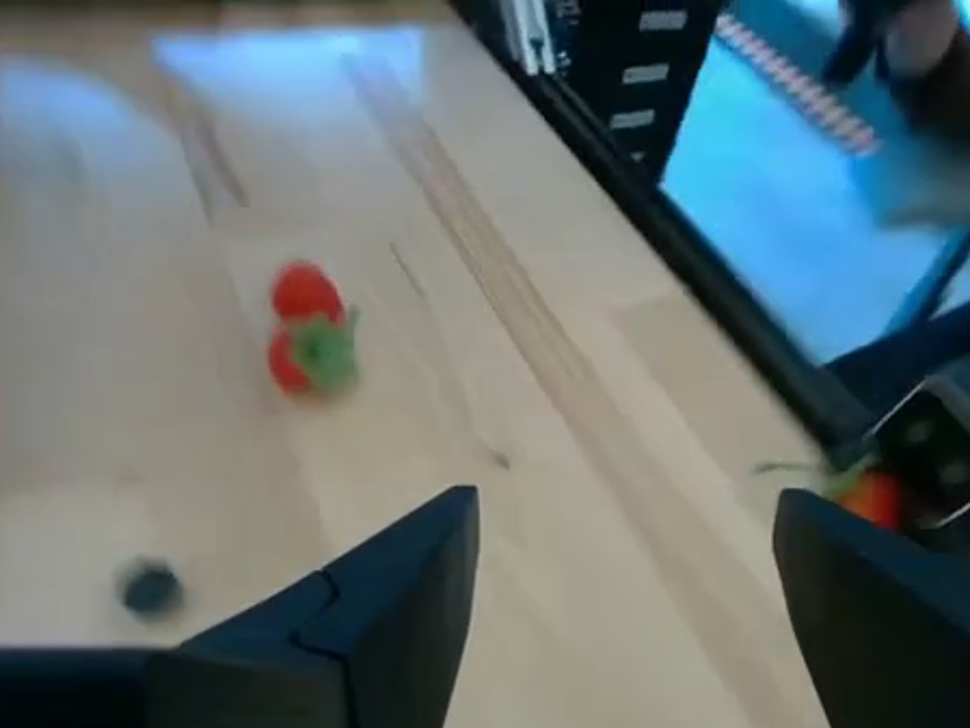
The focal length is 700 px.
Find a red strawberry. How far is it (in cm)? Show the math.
Location: (305, 290)
Edge pixels: (273, 289), (337, 292)
Apparent span = √((337 - 273)² + (292 - 289)²) = 64 px
Physical span ≈ 2.3 cm
Distance = focal length × physical span / apparent span = 700 × 2.3 / 64 = 25.2 cm
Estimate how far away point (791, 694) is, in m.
0.221
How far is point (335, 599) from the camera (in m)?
0.067
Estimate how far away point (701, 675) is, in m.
0.220
